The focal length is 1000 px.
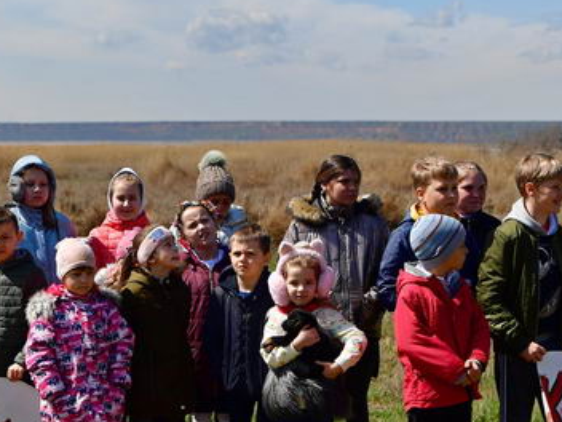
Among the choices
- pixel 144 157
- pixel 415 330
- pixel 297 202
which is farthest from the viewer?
pixel 144 157

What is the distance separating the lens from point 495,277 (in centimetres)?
605

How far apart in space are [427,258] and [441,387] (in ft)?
2.51

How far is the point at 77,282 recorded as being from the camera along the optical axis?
6246 mm

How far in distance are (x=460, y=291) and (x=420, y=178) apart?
861 mm

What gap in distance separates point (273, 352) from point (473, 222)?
1.69 meters

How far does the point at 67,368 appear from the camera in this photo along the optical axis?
6.26 metres

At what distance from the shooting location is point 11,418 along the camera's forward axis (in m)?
6.87

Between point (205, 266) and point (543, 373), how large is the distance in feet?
7.69

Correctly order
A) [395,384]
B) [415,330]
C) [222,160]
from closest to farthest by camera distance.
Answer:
[415,330] → [222,160] → [395,384]

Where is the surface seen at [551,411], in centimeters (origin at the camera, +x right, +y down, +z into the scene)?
(172, 127, 630)

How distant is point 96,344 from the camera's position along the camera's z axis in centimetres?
624

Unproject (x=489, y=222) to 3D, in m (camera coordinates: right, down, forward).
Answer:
(1.41, 0.08, 6.73)

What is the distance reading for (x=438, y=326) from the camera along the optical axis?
19.1 ft

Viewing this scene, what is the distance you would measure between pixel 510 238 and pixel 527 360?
30.4 inches

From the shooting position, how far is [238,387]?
21.2ft

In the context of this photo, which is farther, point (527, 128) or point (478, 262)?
point (527, 128)

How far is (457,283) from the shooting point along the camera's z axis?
5929mm

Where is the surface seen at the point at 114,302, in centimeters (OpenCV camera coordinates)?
(-105, 58, 637)

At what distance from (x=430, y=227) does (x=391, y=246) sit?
0.78 metres

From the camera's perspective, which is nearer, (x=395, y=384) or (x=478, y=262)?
(x=478, y=262)

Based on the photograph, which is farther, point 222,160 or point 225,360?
point 222,160

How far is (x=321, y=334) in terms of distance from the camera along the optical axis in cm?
595
